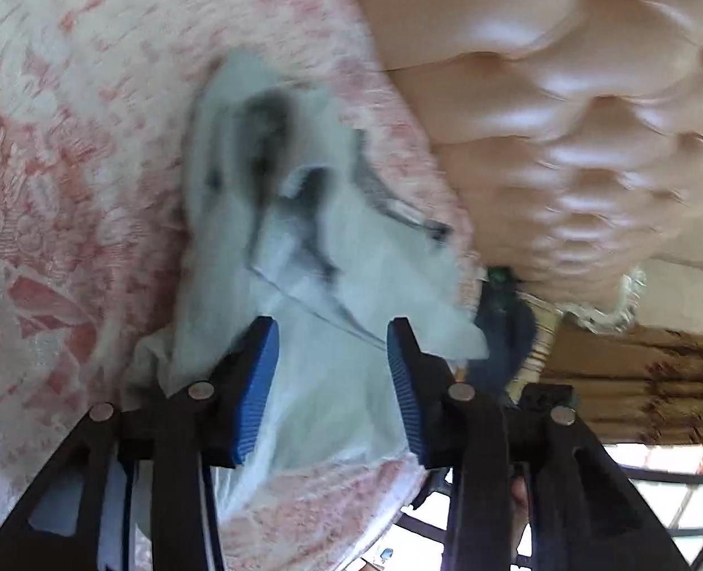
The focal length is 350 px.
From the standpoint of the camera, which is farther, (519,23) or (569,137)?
(569,137)

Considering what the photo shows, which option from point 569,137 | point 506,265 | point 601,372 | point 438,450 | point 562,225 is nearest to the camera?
point 438,450

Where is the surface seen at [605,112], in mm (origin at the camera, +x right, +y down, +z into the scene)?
(283, -175, 266)

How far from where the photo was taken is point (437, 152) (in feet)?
1.382

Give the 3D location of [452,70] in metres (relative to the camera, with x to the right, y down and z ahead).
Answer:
(0.101, -0.203, 0.275)

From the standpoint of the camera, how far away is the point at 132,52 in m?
0.075

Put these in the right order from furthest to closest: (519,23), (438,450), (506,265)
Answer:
(506,265)
(519,23)
(438,450)

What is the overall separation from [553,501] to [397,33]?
320 mm

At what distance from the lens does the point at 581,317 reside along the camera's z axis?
3.990 feet

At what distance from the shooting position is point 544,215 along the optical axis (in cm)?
53.2

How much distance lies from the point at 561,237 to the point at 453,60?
478 mm

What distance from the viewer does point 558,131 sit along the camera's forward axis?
31.0cm

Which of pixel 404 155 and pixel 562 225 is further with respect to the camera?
pixel 562 225

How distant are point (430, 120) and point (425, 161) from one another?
5.1 cm

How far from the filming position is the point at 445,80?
289 mm

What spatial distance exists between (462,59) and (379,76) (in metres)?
0.085

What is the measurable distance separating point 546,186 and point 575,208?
0.103 metres

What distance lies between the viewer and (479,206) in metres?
0.532

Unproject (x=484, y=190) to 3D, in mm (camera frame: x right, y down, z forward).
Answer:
(202, -138, 479)

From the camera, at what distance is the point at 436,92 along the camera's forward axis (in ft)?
1.006

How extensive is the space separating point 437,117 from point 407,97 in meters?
0.041

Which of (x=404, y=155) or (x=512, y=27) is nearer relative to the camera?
(x=512, y=27)

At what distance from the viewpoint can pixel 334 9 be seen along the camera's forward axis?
0.175 metres
